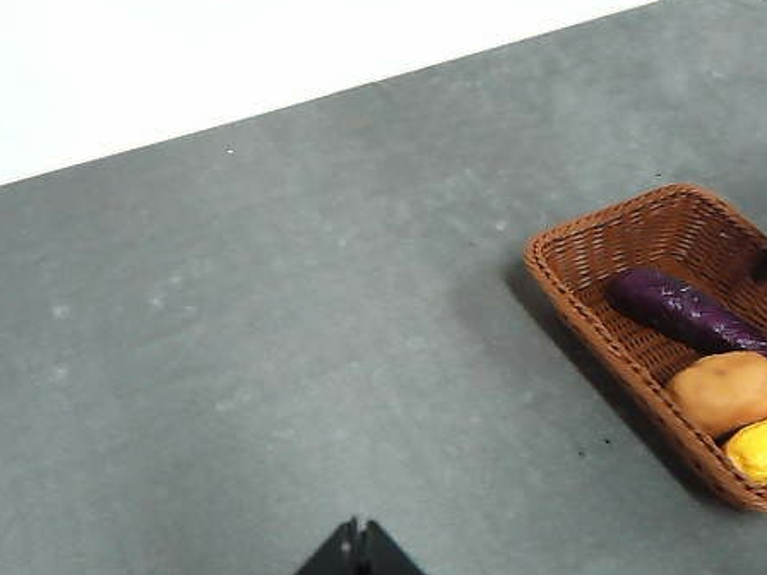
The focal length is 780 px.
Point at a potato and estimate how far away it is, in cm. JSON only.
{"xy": [725, 392], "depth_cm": 55.2}
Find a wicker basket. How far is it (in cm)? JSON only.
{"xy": [682, 230], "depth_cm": 68.9}
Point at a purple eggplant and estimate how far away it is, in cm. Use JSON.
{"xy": [656, 298], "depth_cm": 63.0}
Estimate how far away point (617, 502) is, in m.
0.56
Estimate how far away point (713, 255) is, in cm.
67.0
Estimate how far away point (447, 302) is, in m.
0.68
